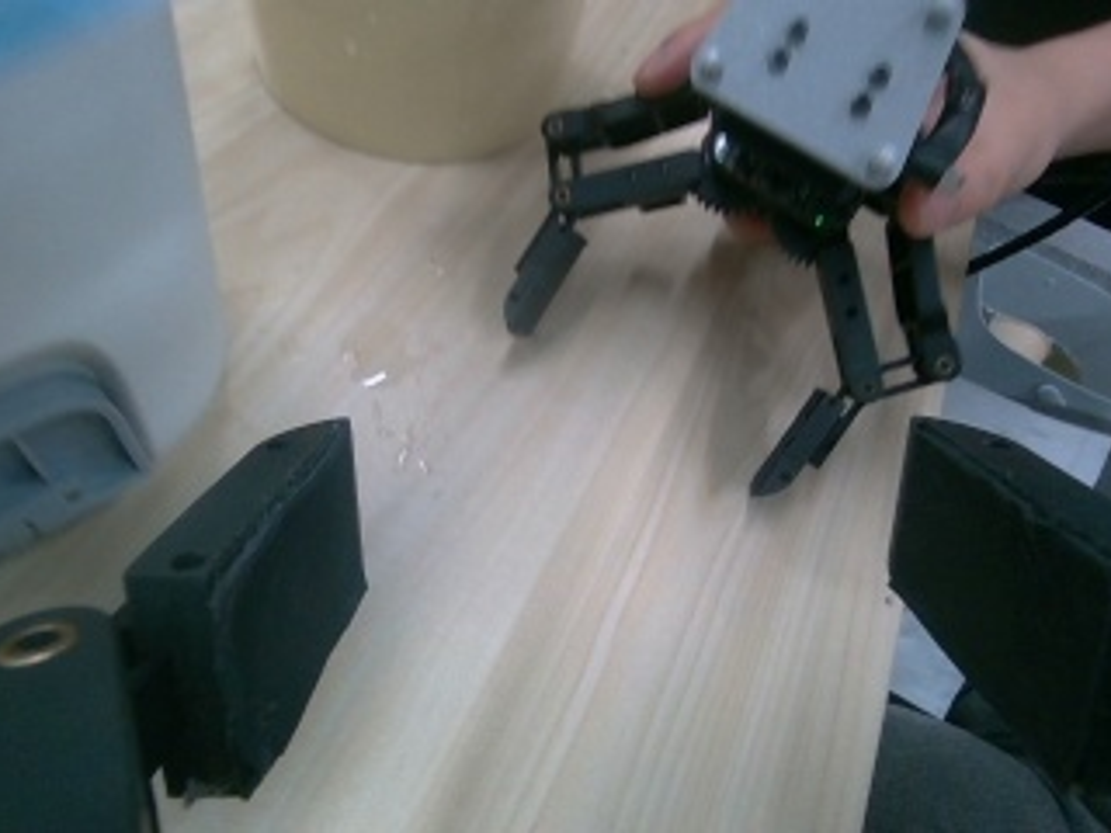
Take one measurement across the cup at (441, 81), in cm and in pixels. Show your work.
True size ≈ 11.8 cm
Edge pixels: (265, 81), (560, 81)
Size in the image = 560 - 265 = 295 px
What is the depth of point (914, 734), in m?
0.310
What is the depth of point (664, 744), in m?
0.202
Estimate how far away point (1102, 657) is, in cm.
6.4
